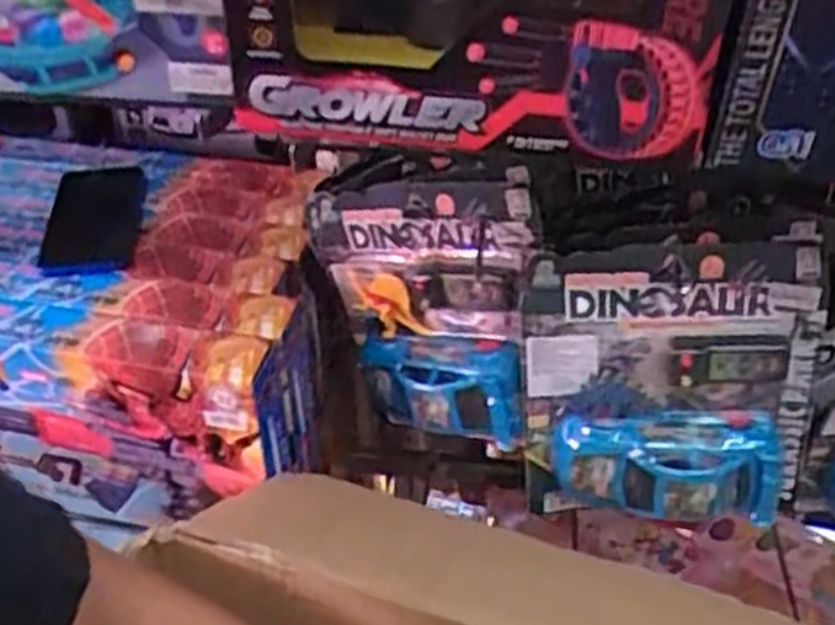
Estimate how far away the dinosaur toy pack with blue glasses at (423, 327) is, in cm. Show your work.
Endpoints: (453, 166), (455, 437)
Actual size ≈ 21.3 cm
Size in the image = √((455 - 453)² + (437 - 166)²) = 271 px
Focal length ≈ 900 px
Distance = focal length × actual size / size in the image = 900 × 21.3 / 271 = 70.7 cm
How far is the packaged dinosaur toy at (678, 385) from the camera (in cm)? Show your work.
Endpoints: (523, 381), (812, 381)
Actual size ≈ 20.3 cm
Size in the image = 812 - 523 = 289 px
Distance = focal length × actual size / size in the image = 900 × 20.3 / 289 = 63.2 cm
